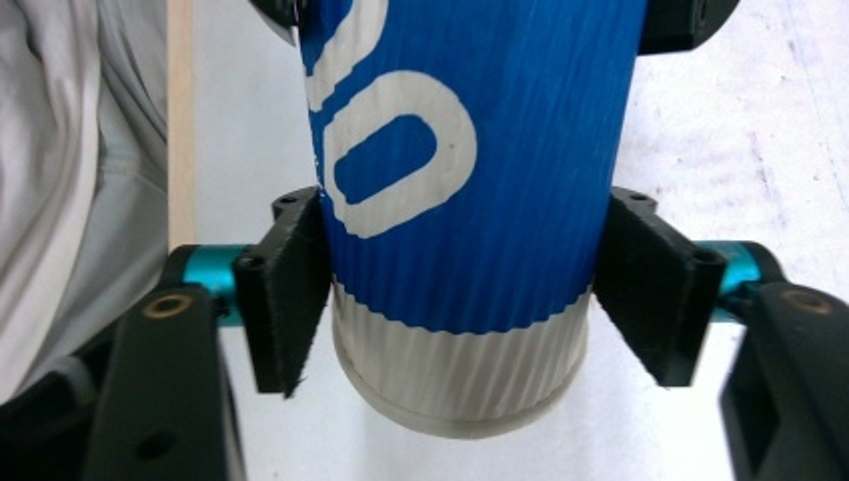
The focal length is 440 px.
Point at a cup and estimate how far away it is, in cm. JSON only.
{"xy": [467, 93], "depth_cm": 6.6}
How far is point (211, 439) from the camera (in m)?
0.048
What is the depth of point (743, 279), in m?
0.073
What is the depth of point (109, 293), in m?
0.242
